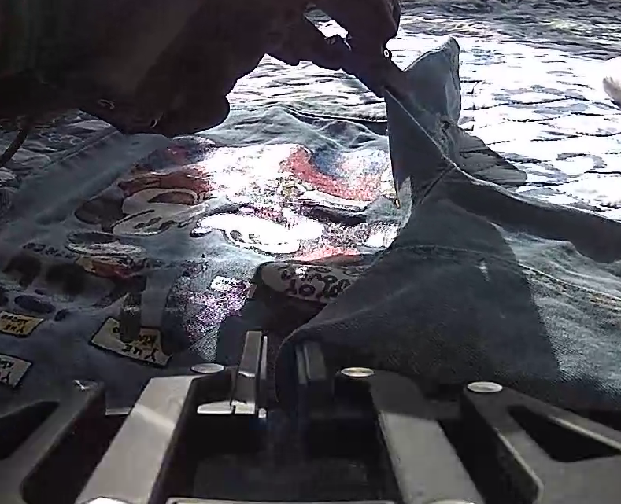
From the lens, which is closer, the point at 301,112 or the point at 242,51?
the point at 242,51

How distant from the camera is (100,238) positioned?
31.5 cm

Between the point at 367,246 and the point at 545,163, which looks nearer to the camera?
the point at 367,246

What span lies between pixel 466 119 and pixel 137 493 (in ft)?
1.514

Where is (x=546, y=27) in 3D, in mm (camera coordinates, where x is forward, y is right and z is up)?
(924, 423, 387)

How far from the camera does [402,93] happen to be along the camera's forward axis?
12.92 inches

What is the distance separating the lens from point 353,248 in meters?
0.298

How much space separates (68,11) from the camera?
19.9 cm

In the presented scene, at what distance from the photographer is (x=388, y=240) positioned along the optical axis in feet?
0.991

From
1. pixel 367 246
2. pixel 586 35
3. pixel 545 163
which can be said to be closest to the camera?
pixel 367 246

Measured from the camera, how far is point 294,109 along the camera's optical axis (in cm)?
48.6

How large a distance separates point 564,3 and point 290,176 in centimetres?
118.1

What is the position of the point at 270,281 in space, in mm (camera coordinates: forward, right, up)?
(256, -17, -13)

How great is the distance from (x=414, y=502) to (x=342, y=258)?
0.227m

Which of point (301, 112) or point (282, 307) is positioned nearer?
point (282, 307)

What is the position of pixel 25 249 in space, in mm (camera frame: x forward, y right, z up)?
(301, -158, -1)

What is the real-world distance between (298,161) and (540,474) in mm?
339

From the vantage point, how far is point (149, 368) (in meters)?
0.220

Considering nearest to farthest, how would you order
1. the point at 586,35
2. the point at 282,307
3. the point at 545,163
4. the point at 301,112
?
the point at 282,307 < the point at 545,163 < the point at 301,112 < the point at 586,35

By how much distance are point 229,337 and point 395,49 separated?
2.158ft

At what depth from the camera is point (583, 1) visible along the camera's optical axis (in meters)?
1.221

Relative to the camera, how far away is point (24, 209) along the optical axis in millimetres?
353
